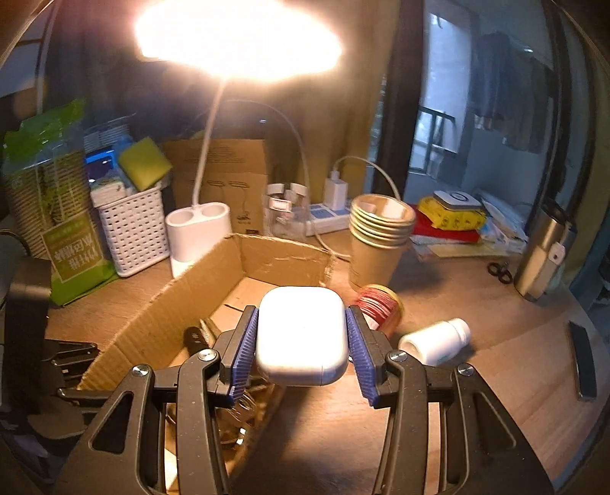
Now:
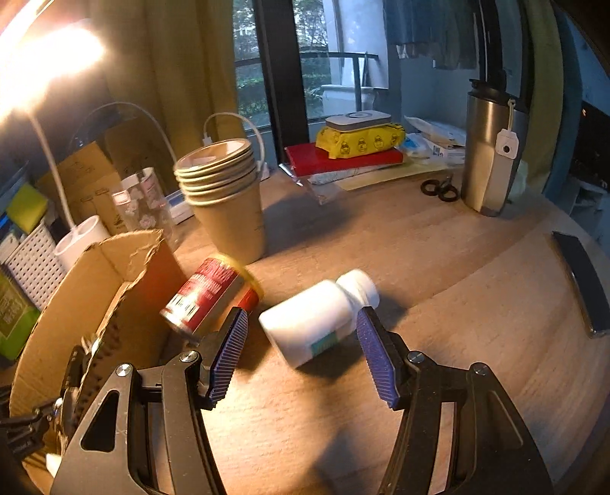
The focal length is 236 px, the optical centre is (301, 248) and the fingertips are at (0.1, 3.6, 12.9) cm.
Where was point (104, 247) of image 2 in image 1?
[244, 241]
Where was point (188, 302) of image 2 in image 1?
[369, 318]
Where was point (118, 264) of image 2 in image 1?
[250, 261]
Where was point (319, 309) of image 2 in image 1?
[444, 339]
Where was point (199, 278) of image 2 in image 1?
[373, 302]
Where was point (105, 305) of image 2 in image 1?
[222, 295]
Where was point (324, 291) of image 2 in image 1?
[445, 329]
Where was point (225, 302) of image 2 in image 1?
[388, 323]
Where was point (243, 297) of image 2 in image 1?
[395, 321]
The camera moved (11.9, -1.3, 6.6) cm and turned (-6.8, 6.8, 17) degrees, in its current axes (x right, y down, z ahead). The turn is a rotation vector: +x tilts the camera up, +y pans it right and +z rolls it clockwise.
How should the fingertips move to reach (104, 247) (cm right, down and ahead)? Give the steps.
Match in image 1: (244, 241)
Lens distortion: too large to triangulate
Depth by eye ≈ 19.3 cm
Right of the camera ≈ -21.9 cm
Down from the camera ≈ -0.1 cm
Offset = (right, down, depth) - fingertips = (-21.9, -0.1, 19.3) - (0.1, 3.6, 12.9) = (-22.0, -3.7, 6.4) cm
Would the fingertips close on that exact spot? no
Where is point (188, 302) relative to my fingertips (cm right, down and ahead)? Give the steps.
Match in image 1: (369, 318)
Lens distortion: too large to triangulate
Depth by eye ≈ 13.5 cm
Right of the camera ≈ -7.2 cm
Down from the camera ≈ 3.5 cm
Offset = (right, down, depth) - fingertips = (-7.2, 3.5, 13.5) - (0.1, 3.6, 12.9) = (-7.3, -0.1, 0.6) cm
Would the fingertips close on that exact spot? no
